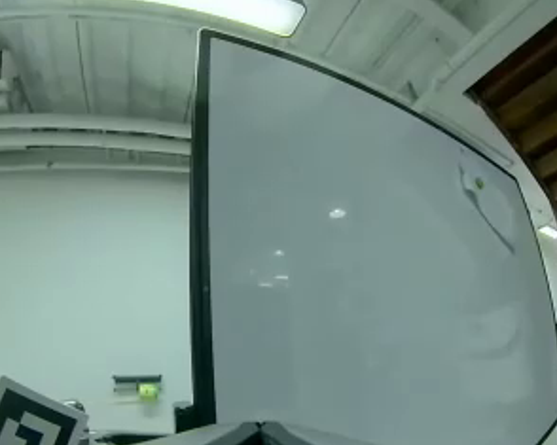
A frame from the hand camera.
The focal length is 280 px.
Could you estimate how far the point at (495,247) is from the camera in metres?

0.66 metres

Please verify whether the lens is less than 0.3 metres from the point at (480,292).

nope

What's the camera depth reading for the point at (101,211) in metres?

1.80 metres

